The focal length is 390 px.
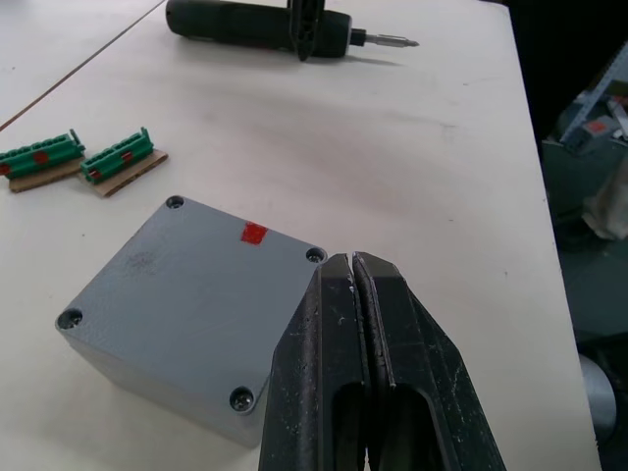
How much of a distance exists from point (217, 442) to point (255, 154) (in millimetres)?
188

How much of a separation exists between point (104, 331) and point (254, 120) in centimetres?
21.5

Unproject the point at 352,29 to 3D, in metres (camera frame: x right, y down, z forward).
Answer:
(0.037, -0.197, 0.369)

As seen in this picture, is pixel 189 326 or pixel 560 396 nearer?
pixel 189 326

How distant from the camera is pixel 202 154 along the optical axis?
27.6 centimetres

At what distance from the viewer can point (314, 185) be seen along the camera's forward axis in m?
0.267

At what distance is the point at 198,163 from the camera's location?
0.270 metres

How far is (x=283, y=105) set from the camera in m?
0.322

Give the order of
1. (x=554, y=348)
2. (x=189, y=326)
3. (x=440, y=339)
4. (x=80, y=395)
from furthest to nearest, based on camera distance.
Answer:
(x=554, y=348) → (x=80, y=395) → (x=189, y=326) → (x=440, y=339)

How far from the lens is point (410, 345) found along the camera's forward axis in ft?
0.205

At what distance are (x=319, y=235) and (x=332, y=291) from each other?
6.61 inches

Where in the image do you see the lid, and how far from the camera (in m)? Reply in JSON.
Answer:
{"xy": [185, 285], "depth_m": 0.145}

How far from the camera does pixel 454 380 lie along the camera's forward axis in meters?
0.060

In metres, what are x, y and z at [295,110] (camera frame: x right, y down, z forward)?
(-0.015, -0.102, 0.318)

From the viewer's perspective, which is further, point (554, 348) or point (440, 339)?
point (554, 348)

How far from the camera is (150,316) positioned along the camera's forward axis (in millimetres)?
136

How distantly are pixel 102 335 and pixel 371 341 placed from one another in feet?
0.348

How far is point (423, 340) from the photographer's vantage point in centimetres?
6.4
